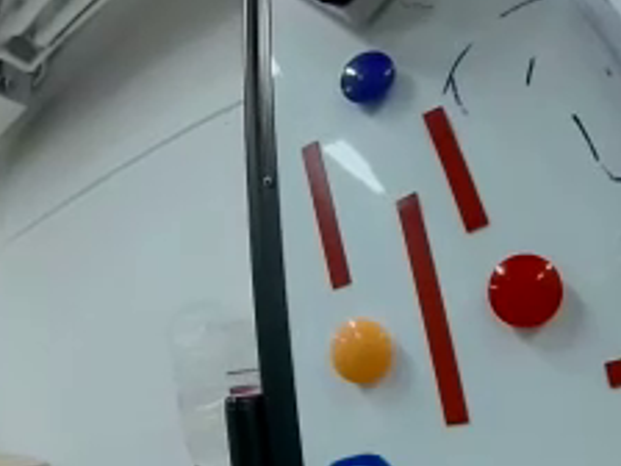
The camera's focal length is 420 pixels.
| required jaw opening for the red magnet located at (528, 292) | 2.9 centimetres |
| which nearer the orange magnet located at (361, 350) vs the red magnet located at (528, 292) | the red magnet |
